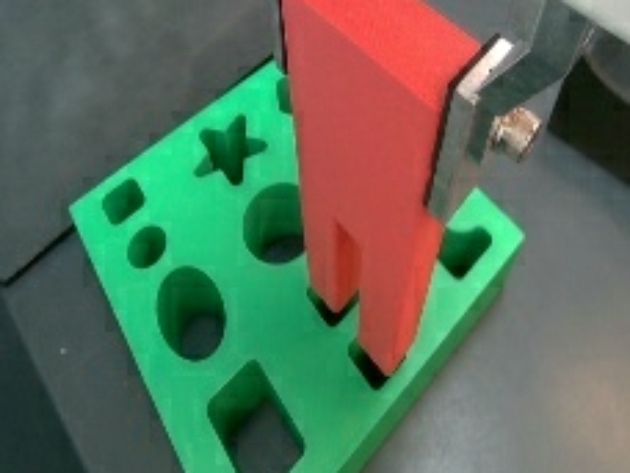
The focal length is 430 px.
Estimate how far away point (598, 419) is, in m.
0.283
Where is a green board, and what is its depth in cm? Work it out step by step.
Pixel: (194, 244)
Edges: (110, 177), (401, 411)
Span in the image = √((401 - 110)² + (411 - 177)²) = 373 px
Real span ≈ 24.4 cm
Depth = focal length · real span / span in the image = 430 · 24.4 / 373 = 28.1 cm
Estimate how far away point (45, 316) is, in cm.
32.8
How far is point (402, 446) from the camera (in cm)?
27.9
